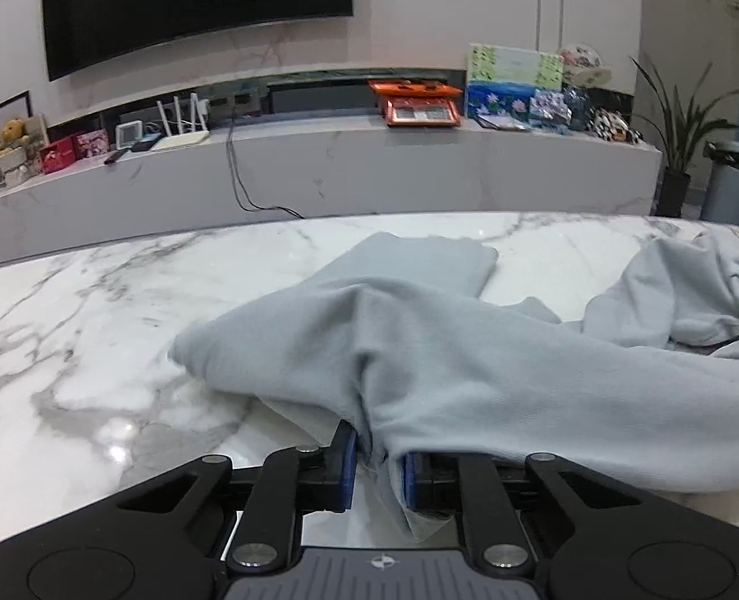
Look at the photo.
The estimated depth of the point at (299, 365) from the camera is 172 mm.
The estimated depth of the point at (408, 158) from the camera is 1380 mm.
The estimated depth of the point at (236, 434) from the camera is 209 mm.
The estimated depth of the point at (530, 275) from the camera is 334 mm.
